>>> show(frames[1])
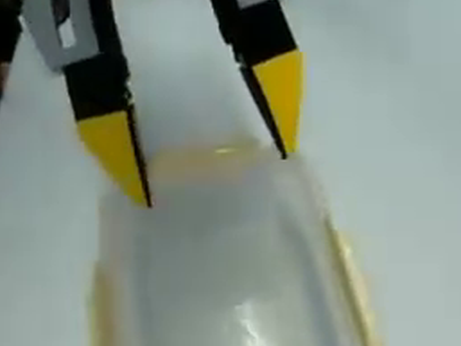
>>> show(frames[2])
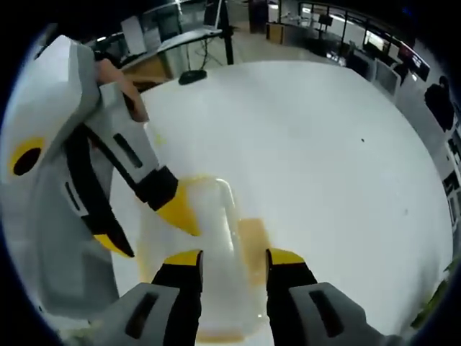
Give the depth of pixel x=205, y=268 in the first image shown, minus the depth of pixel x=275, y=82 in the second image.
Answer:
-16.1 centimeters
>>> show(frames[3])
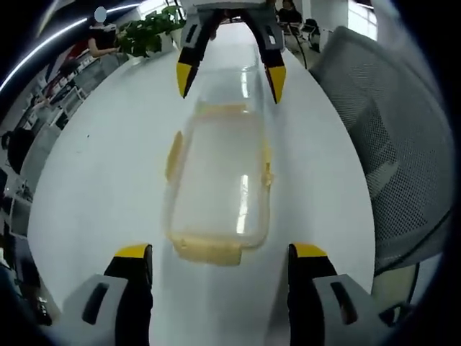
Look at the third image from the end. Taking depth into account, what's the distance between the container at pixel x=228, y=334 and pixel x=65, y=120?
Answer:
about 24.6 centimeters
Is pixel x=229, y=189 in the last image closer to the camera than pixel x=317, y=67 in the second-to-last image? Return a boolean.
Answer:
true
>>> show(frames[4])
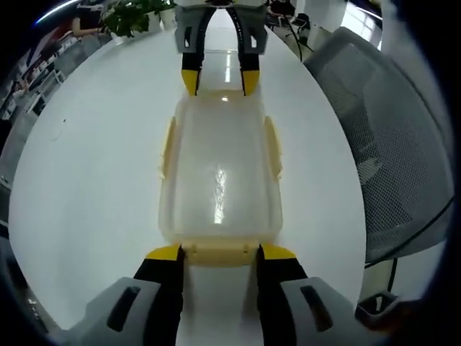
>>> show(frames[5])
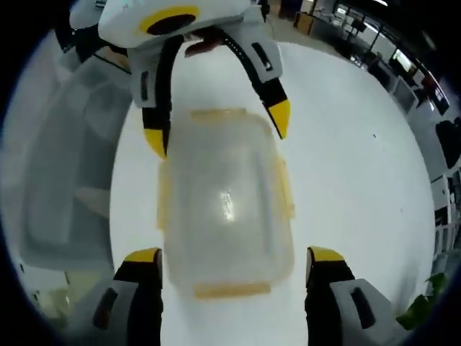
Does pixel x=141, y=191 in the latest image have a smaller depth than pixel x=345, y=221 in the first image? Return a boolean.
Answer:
true
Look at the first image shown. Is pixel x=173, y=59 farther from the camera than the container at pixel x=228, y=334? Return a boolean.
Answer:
true
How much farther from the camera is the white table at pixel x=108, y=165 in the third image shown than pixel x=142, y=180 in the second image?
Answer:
13.0 centimeters
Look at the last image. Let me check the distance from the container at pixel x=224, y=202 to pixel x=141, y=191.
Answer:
about 12.2 centimeters
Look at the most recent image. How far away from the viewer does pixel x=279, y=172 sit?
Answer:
about 20.9 centimeters
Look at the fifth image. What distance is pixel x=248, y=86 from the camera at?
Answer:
about 27.4 centimeters
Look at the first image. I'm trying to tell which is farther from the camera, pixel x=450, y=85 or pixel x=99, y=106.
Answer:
pixel x=450, y=85
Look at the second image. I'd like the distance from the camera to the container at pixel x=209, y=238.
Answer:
about 19.7 centimeters
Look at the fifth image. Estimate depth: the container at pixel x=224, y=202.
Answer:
about 19.1 centimeters
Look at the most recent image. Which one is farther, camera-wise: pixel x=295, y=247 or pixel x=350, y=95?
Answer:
pixel x=350, y=95
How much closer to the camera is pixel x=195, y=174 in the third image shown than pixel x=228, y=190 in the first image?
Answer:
8.5 centimeters
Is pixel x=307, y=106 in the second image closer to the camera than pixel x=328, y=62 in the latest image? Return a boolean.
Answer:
true
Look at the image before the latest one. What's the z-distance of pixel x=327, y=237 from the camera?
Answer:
about 12.9 centimeters
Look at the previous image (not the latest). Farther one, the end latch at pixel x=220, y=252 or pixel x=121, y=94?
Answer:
pixel x=121, y=94
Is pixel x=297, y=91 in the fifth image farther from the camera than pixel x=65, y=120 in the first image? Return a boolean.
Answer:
false
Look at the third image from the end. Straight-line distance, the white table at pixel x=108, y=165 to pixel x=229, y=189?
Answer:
about 22.9 centimeters
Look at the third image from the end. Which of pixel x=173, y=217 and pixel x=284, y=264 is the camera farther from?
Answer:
pixel x=173, y=217
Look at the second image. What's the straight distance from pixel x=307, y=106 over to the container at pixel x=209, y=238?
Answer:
about 36.7 centimeters
